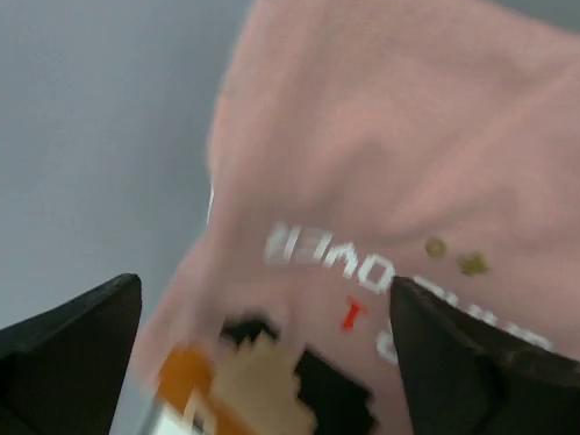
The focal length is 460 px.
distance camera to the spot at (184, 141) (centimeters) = 33.2
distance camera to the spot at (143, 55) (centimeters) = 27.5
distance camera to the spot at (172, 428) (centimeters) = 35.3
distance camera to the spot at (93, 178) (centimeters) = 27.8
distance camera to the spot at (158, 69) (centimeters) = 28.7
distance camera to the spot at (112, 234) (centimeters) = 30.7
